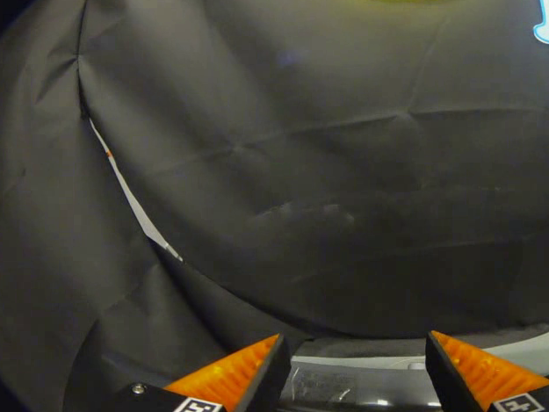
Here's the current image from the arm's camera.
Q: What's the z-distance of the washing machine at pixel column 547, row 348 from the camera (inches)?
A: 21.4 inches.
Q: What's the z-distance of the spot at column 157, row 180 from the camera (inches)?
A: 21.6 inches.
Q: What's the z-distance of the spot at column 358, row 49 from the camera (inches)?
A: 16.4 inches.
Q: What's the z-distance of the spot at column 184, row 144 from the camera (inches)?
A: 20.7 inches.
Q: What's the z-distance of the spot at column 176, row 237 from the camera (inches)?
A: 25.2 inches.
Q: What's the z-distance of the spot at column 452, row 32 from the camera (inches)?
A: 13.8 inches.
